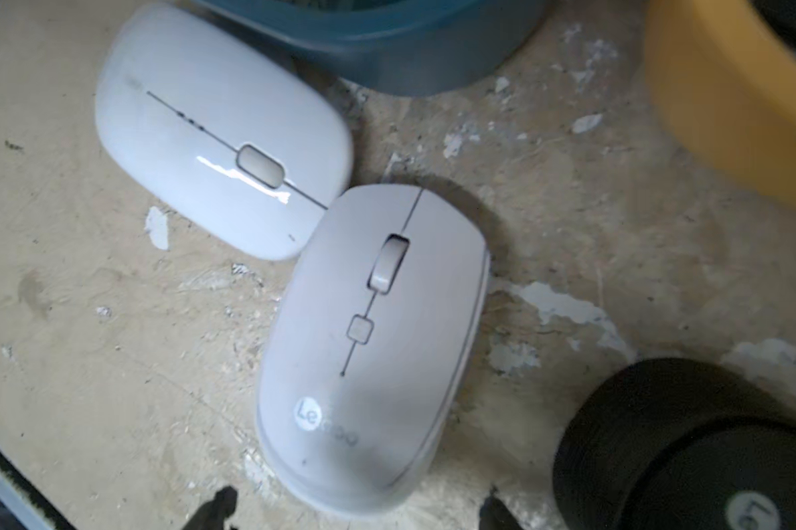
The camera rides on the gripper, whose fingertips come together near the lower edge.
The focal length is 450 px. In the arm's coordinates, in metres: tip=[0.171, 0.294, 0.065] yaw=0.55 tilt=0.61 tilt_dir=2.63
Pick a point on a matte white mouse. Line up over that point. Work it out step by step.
Matte white mouse: at (368, 349)
Spot straight below the gripper: (384, 473)
Gap right in the image ≈ -0.004 m
Gap up in the image ≈ 0.032 m
Image right, in the arm's axes = (cos(yaw), sin(yaw)) = (cos(0.55), sin(0.55)) = (0.853, 0.523)
Image up, in the arm's axes = (-sin(yaw), cos(yaw)) = (-0.523, 0.853)
Move = gap right * image right + gap up * image up = -0.004 * (0.853, 0.523) + 0.032 * (-0.523, 0.853) = (-0.020, 0.025) m
New position = tip + move = (0.171, 0.294) + (-0.020, 0.025) = (0.151, 0.319) m
Length of the move = sqrt((-0.020)^2 + 0.025^2) = 0.032 m
Lined up before the move (within 0.02 m)? 0.032 >= 0.02, so no
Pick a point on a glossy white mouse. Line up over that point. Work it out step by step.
Glossy white mouse: at (220, 130)
Spot straight below the gripper: (384, 473)
Gap right in the image ≈ -0.052 m
Gap up in the image ≈ 0.094 m
Image right, in the arm's axes = (cos(yaw), sin(yaw)) = (cos(0.55), sin(0.55)) = (0.853, 0.523)
Image up, in the arm's axes = (-sin(yaw), cos(yaw)) = (-0.523, 0.853)
Move = gap right * image right + gap up * image up = -0.052 * (0.853, 0.523) + 0.094 * (-0.523, 0.853) = (-0.094, 0.053) m
New position = tip + move = (0.171, 0.294) + (-0.094, 0.053) = (0.077, 0.347) m
Length of the move = sqrt((-0.094)^2 + 0.053^2) = 0.108 m
Lined up before the move (within 0.02 m)? 0.108 >= 0.02, so no
